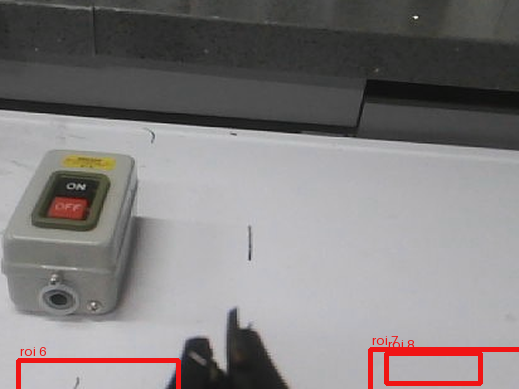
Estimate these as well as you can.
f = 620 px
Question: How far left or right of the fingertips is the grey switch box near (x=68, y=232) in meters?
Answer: 0.077 metres left, roughly.

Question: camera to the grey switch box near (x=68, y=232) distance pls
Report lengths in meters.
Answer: Around 0.311 metres.

